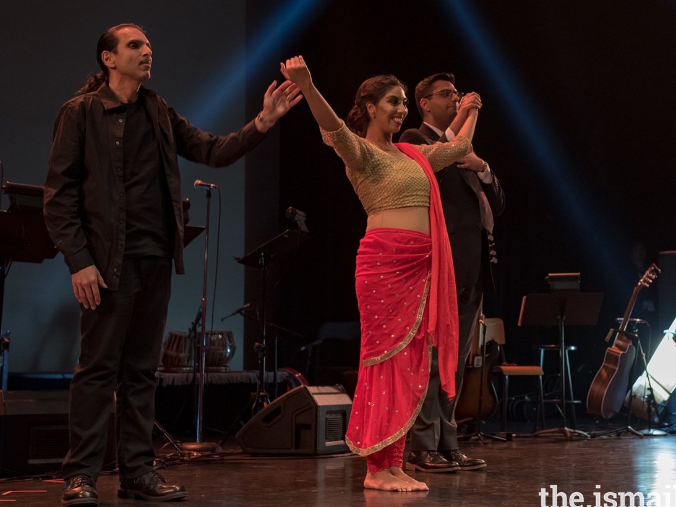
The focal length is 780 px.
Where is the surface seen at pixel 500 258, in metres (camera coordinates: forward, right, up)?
(6.98, 1.46, -0.04)

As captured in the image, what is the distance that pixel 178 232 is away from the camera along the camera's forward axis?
98.7 inches

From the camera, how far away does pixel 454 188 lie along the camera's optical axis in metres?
3.35

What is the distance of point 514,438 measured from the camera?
16.4 feet

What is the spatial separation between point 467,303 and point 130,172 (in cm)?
155

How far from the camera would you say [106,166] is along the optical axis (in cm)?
242

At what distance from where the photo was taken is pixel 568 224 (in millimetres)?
6907

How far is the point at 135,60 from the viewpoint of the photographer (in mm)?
2539

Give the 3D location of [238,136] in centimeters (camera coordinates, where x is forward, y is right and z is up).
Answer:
(256, -33, 38)

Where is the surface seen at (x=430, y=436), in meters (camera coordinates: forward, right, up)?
(3.10, 0.37, -0.73)

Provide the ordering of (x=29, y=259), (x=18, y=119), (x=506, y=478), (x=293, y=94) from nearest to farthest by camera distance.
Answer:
(x=293, y=94) < (x=506, y=478) < (x=29, y=259) < (x=18, y=119)

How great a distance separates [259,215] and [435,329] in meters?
4.62

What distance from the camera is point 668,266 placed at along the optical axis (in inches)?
249

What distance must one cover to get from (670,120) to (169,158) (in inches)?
215

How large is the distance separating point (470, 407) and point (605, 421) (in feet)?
5.70

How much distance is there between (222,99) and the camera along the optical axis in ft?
23.0

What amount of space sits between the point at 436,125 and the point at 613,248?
12.7 ft

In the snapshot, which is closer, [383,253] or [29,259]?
[383,253]

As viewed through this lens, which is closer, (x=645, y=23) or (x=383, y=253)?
(x=383, y=253)

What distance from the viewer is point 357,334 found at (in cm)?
672

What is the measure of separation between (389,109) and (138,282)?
110cm

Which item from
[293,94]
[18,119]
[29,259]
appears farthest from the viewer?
[18,119]
